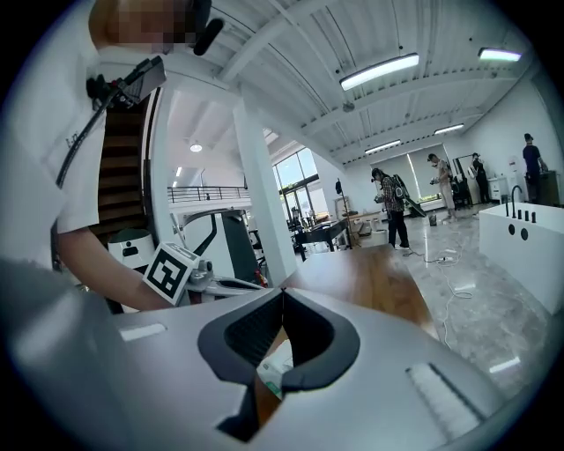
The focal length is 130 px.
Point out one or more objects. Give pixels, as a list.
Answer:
- pack [274,375]

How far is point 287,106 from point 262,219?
2049 millimetres

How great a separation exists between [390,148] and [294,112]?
4.167 m

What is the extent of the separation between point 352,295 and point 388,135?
4.597 metres

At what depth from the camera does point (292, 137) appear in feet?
7.967

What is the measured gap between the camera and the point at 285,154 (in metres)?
6.419

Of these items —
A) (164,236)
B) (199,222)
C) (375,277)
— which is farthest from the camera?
(199,222)

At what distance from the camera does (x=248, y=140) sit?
1239 millimetres

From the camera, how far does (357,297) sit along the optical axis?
396 millimetres

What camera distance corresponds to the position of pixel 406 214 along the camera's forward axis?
3.985 metres

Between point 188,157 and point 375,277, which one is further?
point 188,157

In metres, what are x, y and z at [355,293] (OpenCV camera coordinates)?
(0.263, 0.257, 0.420)

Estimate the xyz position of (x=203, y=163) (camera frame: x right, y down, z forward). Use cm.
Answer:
(-373.4, -279.9, 531.1)

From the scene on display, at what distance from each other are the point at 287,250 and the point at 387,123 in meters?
4.099

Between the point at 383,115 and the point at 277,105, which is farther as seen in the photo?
the point at 383,115

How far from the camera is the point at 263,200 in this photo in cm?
124.3

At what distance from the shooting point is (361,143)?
10.953 feet

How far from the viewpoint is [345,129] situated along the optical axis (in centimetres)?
274.0
